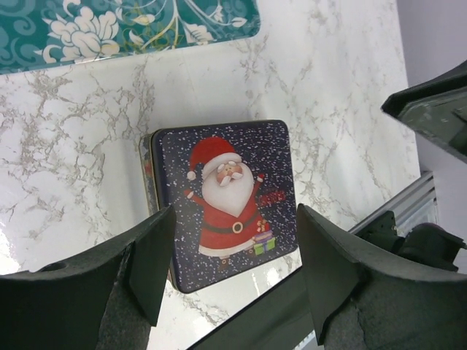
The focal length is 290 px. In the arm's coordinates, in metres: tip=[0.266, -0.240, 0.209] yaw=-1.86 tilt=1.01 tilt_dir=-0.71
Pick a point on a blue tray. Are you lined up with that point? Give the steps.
Blue tray: at (44, 33)
Where the gripper would land if lowered vertically: (139, 194)
Error right in the picture ~ -0.087 m
Error up in the picture ~ 0.153 m
Picture right, in the arm's axes = (cos(yaw), sin(yaw)) = (cos(-1.86), sin(-1.86)) = (-0.285, -0.958)
Picture up, in the arm's axes = (-sin(yaw), cos(yaw)) = (0.958, -0.285)
Move = error right * picture right + error up * picture up = -0.087 * (-0.285, -0.958) + 0.153 * (0.958, -0.285) = (0.171, 0.040) m
Goal = tip + move = (0.266, -0.240) + (0.171, 0.040) = (0.437, -0.200) m
Length of the move = sqrt(0.171**2 + 0.040**2) = 0.176 m
Lined up (within 0.02 m)? 0.176 >= 0.02, so no
